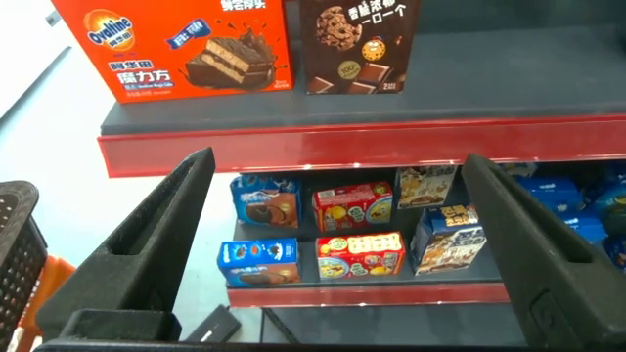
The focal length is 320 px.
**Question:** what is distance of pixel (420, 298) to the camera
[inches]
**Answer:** ~22.6 inches

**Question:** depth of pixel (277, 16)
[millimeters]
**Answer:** ~252 millimeters

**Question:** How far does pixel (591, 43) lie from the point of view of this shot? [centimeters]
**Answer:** ~33.2 centimeters

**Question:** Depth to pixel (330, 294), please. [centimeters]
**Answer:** ~58.1 centimeters

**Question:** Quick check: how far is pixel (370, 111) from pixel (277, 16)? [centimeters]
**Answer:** ~10.5 centimeters

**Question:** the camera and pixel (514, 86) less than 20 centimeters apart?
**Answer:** no

